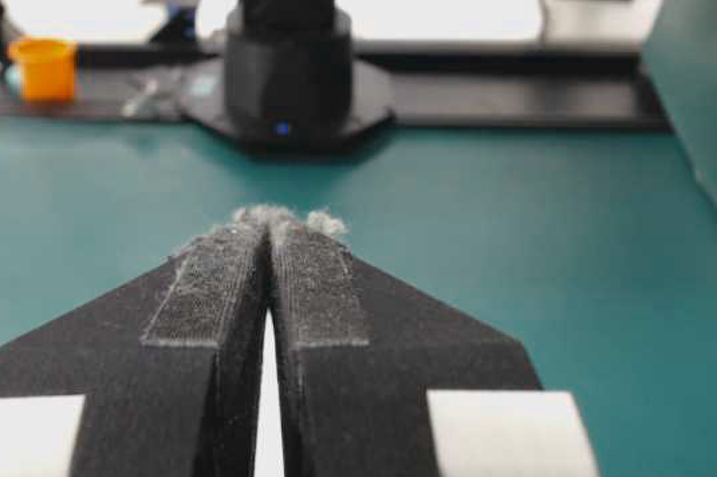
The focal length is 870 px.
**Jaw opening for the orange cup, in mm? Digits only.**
53

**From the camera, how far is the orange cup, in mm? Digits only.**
841

